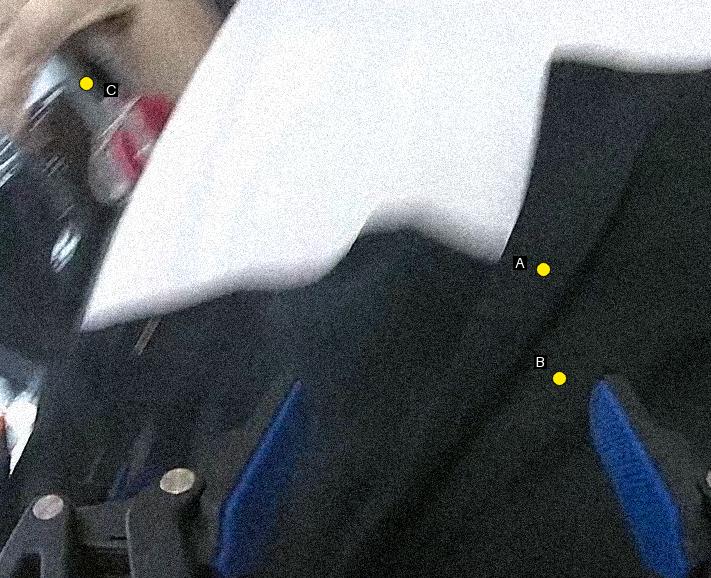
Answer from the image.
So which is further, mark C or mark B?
mark C

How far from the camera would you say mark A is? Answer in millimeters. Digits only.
238

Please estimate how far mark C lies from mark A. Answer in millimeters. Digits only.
1434

